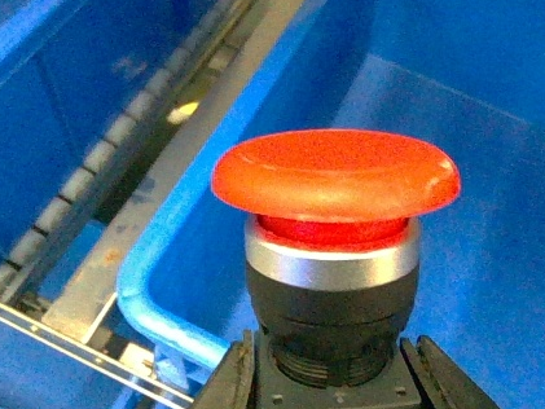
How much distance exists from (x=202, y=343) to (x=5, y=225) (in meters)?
0.25

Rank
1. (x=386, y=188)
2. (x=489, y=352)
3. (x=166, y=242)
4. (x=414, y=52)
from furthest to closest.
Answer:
1. (x=414, y=52)
2. (x=489, y=352)
3. (x=166, y=242)
4. (x=386, y=188)

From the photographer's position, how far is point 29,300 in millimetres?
420

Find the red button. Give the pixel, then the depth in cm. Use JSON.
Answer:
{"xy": [335, 181], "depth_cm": 7.1}

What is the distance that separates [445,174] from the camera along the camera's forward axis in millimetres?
76

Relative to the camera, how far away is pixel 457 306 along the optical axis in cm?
43.1

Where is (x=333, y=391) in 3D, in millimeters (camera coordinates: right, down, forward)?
(10, 30, 82)

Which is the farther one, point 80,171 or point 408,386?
point 80,171

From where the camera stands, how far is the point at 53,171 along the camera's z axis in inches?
17.09

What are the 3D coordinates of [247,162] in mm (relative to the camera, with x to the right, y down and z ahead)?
(-4, -6, 77)

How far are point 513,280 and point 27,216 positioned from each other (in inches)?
16.61

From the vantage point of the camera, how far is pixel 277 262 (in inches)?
3.10

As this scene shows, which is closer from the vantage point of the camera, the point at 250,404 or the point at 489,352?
the point at 250,404

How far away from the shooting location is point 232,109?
323mm

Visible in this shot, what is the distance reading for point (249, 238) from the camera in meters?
0.08

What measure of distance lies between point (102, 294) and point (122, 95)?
19.2 centimetres

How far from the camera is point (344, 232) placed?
0.251ft

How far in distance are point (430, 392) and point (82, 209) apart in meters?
0.42
